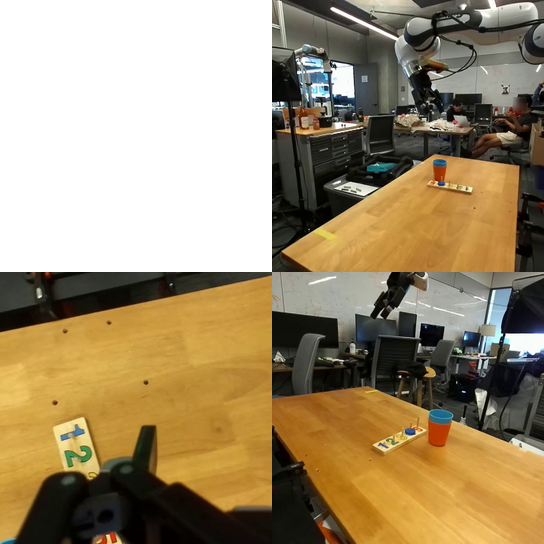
- Is point 73,367 less than 16 in away from where the picture was taken? Format: JSON
- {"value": false}
- Is point 157,407 less than 29 in away from where the picture was taken? Format: JSON
- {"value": true}
- Is point 230,305 less than 52 in away from where the picture was taken? Format: JSON
- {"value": true}
- Is point 221,382 less than 30 in away from where the picture was taken? Format: JSON
- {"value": true}
